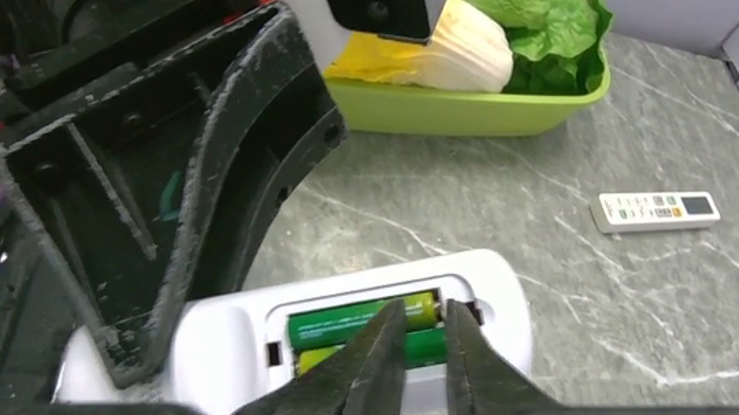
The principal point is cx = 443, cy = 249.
What translation, in meters, carries the fingertip point onto the remote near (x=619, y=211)? Express it along the camera axes: x right, y down, z forward. -> 0.179, -0.055, 0.378
position of the green battery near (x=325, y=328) wrt camera, x right, y down, z forward, units meters? -> -0.035, 0.023, 0.160
